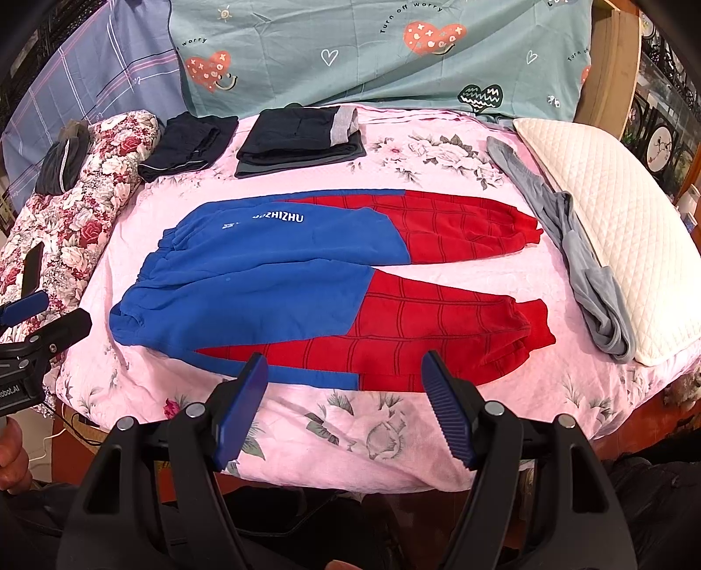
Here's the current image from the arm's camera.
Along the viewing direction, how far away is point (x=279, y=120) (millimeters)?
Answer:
480 mm
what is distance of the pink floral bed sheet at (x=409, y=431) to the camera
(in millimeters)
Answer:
221 mm
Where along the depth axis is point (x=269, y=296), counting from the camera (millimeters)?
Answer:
319 mm
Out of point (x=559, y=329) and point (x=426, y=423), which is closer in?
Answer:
point (x=426, y=423)
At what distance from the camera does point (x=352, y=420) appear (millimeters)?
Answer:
235 mm
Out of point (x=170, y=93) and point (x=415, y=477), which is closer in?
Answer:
point (x=415, y=477)
